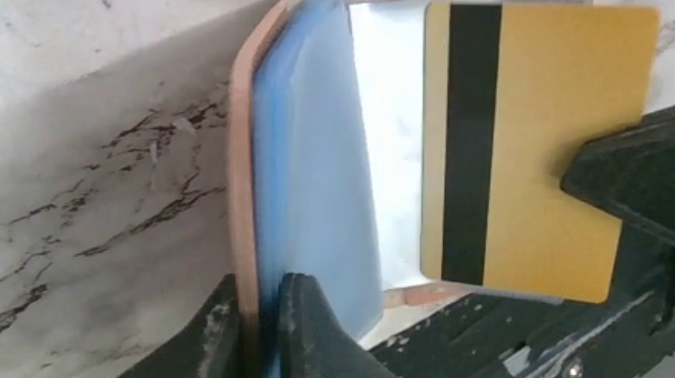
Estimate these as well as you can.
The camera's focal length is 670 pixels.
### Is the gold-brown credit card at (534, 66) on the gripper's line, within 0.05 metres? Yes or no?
no

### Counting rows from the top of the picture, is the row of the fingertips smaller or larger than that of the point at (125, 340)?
smaller

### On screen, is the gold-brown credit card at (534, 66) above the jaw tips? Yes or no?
yes

